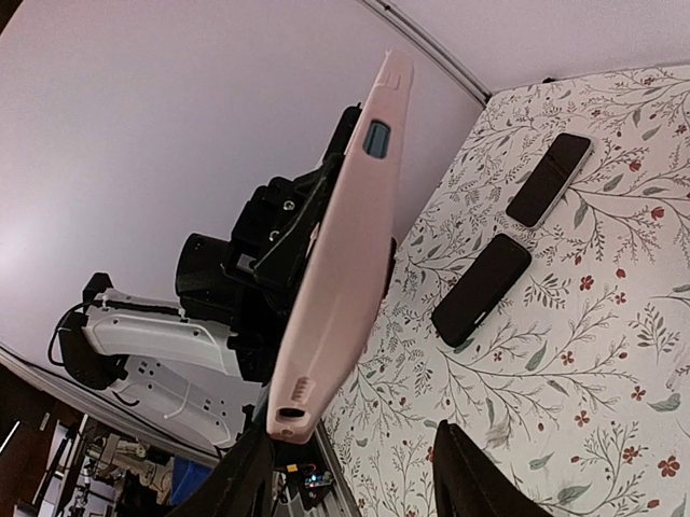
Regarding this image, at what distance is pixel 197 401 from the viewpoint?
0.442 metres

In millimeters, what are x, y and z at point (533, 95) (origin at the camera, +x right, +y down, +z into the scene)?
(325, -281, 542)

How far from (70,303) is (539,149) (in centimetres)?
86.3

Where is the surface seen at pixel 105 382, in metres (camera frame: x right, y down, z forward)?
(-0.287, 0.150, 0.354)

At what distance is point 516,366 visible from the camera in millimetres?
340

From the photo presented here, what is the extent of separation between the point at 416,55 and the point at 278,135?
334 millimetres

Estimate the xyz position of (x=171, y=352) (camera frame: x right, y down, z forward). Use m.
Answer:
(-0.174, 0.096, 0.331)

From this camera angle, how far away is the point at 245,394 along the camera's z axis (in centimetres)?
72.2

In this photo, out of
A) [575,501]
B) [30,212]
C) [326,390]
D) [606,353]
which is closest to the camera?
[326,390]

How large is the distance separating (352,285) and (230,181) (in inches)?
24.45

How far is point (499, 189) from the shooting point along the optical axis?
0.513 m

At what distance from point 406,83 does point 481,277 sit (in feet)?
1.209

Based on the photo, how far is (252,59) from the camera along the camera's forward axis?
1.923 feet

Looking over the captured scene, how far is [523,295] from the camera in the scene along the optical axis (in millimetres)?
383

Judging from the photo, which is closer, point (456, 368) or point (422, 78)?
point (456, 368)

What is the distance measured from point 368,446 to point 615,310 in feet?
1.163

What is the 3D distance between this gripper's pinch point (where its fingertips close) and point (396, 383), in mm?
417

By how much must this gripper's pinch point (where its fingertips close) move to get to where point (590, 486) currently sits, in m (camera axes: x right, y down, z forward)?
(0.193, 0.131, 0.115)

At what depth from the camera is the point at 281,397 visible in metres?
0.064

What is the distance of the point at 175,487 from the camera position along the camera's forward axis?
2.322ft

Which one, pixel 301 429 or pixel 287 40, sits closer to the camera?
pixel 301 429

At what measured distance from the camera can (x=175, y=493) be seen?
694mm

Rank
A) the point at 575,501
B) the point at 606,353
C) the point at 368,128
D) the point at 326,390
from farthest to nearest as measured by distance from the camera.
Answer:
1. the point at 606,353
2. the point at 575,501
3. the point at 368,128
4. the point at 326,390

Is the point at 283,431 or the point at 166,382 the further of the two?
the point at 166,382

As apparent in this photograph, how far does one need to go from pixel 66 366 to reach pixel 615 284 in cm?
60.5

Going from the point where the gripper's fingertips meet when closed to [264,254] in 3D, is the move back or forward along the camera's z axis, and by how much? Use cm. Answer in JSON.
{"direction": "forward", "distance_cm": 9.9}

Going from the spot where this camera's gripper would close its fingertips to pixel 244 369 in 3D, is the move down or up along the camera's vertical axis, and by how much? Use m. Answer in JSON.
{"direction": "down", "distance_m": 0.055}
